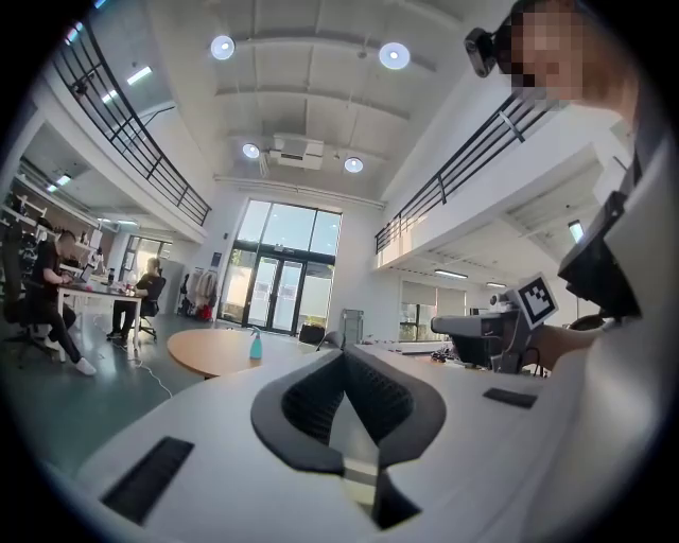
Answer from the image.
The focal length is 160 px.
Which sits closer to the camera, the surface at 368,340 or the table at pixel 206,354, in this frame?
Answer: the table at pixel 206,354
So how far away from us is the bottle at pixel 256,343 in this picture?
Answer: 3 feet
Depth comparison between the surface at 451,272 and the surface at 324,339: which is farther?
Answer: the surface at 451,272
